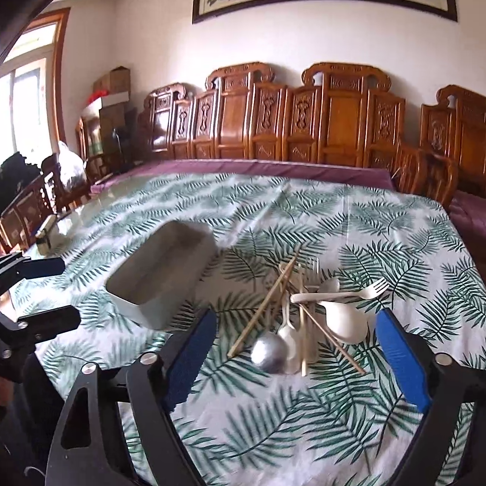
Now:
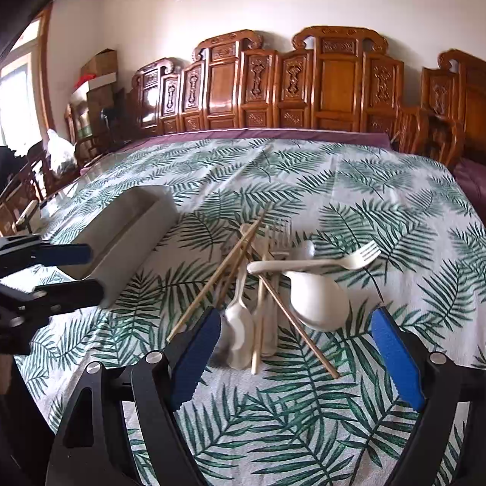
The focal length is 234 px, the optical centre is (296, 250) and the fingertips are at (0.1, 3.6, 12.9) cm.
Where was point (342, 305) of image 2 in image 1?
[363, 325]
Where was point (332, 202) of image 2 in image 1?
[348, 243]
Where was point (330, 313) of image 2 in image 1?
[355, 331]
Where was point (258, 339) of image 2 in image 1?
[304, 351]
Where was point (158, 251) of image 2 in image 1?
[204, 281]
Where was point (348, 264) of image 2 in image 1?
[364, 295]
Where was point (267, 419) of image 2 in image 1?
[315, 408]
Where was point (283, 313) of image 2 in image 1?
[321, 331]
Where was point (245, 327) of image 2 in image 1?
[296, 342]
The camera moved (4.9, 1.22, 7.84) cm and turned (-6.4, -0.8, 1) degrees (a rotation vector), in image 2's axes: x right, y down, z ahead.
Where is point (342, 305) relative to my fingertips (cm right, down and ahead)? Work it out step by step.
Match in image 1: (363, 325)
Lens distortion: too large to triangulate
Estimated depth ≈ 21.1 cm
Right of the camera ≈ 4.3 cm
Down from the camera ≈ 5.1 cm
From the fingertips = (right, down, depth) - fingertips = (4.3, 5.1, 21.1) - (0.1, 3.6, 12.9) = (4.2, 1.5, 8.2) cm
Between the fingers? no
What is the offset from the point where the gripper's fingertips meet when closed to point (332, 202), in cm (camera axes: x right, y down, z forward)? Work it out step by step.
Match in image 1: (348, 243)
Lens distortion: small
With the camera's turn undone = (348, 243) rotated by (6.4, 0.8, -1) degrees = (352, 216)
Shift in x = 352 - 332 = 20 px
Pixels from centre = 352 - 296 = 56 px
Depth = (focal length * move right - pixels from centre * move ahead) / shift = (234 * 4.9 - 56 * 7.84) / 20 = (1146.6 - 439.04) / 20 = 707.56 / 20 = 35.4 cm
Right of the camera ≈ 5.7 cm
Down from the camera ≈ -7.5 cm
From the fingertips = (right, down, depth) - fingertips = (5.7, -7.5, 35.4) - (0.1, 3.6, 12.9) = (5.6, -11.1, 22.5) cm
Between the fingers? no
